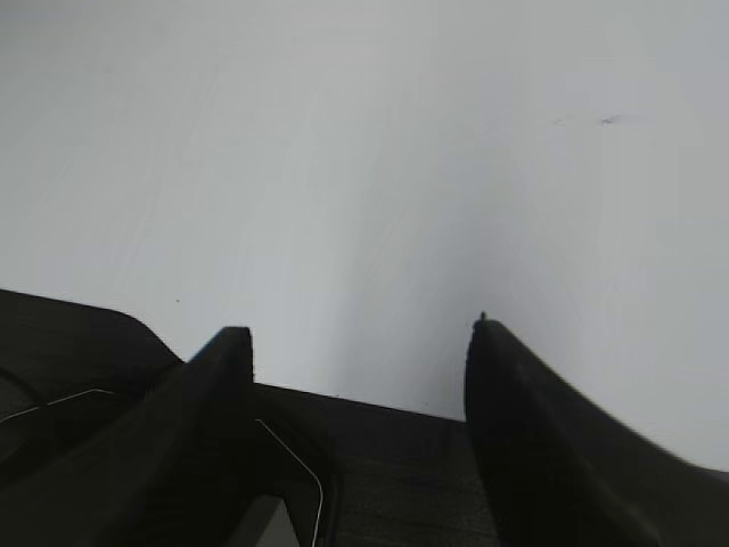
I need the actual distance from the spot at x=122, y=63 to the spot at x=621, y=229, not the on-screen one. About 29.6 cm
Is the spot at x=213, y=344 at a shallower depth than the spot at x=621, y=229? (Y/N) Y
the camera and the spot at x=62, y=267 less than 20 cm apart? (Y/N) N
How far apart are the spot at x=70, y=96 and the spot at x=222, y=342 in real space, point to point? About 28.2 cm
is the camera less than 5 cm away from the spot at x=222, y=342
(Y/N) N
